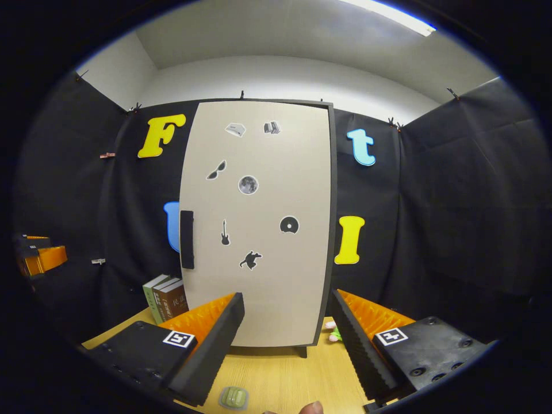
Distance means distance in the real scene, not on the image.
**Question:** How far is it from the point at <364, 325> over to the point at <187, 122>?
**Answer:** 1047mm

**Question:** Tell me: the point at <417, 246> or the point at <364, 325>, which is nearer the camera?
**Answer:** the point at <364, 325>

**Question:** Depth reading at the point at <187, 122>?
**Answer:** 786mm

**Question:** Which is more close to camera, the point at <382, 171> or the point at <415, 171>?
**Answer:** the point at <415, 171>

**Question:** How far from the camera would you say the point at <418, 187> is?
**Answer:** 806mm

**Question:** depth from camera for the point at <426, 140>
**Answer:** 727mm

